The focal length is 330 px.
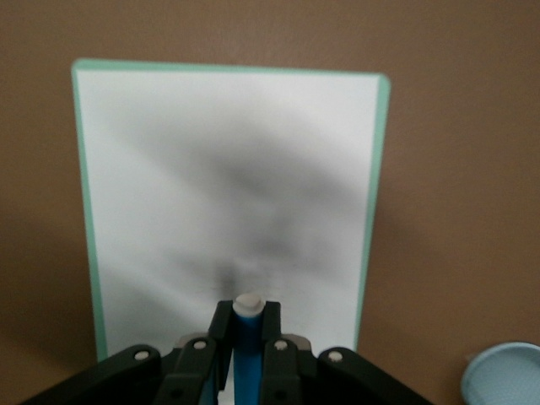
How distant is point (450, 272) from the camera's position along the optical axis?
0.259 meters

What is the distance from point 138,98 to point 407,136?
195mm

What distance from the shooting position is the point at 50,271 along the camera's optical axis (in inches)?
10.47

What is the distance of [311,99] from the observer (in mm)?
230

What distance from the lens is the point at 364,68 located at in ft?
0.741

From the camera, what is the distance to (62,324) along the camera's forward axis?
27.7 centimetres

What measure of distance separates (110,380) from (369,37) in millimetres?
238

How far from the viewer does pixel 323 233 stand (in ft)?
0.827

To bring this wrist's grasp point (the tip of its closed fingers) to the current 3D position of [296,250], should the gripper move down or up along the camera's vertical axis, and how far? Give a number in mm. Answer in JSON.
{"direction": "up", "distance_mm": 24}

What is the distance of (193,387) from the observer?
0.296ft

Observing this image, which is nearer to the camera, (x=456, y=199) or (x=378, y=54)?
(x=378, y=54)

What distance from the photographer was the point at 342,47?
0.732 ft

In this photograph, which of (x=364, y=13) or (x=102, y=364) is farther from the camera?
(x=364, y=13)

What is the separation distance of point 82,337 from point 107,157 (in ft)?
0.525

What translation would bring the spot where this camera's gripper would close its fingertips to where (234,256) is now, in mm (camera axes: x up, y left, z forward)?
(18, 18, 94)

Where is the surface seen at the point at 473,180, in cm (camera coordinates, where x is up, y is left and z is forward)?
(1.8, -15.1, 24.2)

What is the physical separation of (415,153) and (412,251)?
76 millimetres

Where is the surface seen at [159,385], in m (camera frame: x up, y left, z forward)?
(-0.060, 0.037, 0.107)

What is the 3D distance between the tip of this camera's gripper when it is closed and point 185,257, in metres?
0.113

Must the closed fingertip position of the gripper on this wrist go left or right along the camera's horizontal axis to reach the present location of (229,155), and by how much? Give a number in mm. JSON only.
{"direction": "left", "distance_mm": 21}

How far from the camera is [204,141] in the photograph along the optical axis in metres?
0.238

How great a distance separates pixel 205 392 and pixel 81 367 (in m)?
0.261

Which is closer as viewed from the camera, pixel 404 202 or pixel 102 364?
pixel 102 364

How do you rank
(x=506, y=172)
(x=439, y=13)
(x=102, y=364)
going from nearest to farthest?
(x=102, y=364), (x=439, y=13), (x=506, y=172)

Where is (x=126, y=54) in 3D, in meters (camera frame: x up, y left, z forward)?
(0.105, 0.101, 0.226)

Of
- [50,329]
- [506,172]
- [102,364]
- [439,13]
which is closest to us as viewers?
[102,364]

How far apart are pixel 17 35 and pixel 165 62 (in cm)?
10.4
